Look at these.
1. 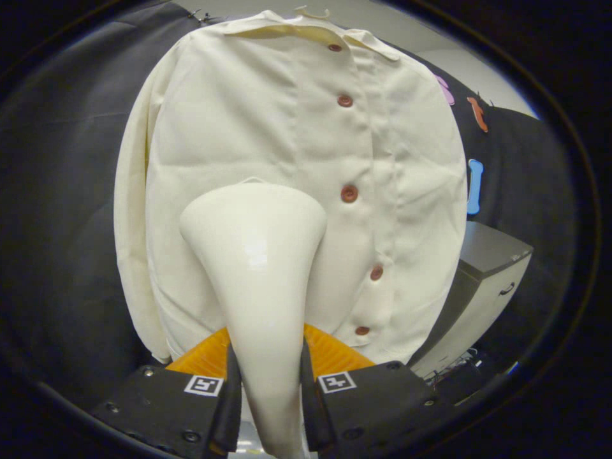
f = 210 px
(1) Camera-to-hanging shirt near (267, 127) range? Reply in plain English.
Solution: Seen from the camera, the hanging shirt near (267, 127) lies at a depth of 13.5 cm.
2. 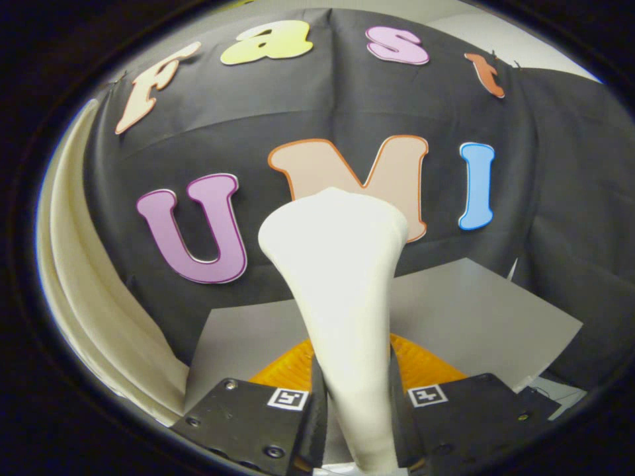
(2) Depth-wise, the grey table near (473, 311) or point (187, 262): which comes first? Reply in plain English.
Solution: When the grey table near (473, 311) and point (187, 262) are compared by distance to the camera, the closer is the grey table near (473, 311).
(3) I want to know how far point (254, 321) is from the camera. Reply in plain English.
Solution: As far as I can tell, point (254, 321) is 37.5 cm from the camera.
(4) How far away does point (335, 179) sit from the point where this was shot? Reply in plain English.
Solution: In camera coordinates, point (335, 179) has a depth of 41.6 cm.
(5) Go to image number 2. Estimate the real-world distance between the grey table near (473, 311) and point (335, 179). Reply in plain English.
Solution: Straight-line distance, the grey table near (473, 311) to point (335, 179): 39.0 cm.
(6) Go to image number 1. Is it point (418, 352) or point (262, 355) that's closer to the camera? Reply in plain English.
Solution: In the comparison between point (418, 352) and point (262, 355), the closer to the camera is point (262, 355).
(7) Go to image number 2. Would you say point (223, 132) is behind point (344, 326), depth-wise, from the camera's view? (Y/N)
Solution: Y
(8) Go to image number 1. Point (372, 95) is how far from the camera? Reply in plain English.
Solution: Relative to the camera, point (372, 95) sits at a depth of 14.4 cm.
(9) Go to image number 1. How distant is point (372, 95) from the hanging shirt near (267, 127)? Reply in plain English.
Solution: Going straight from the hanging shirt near (267, 127) to point (372, 95) covers 11.0 cm.
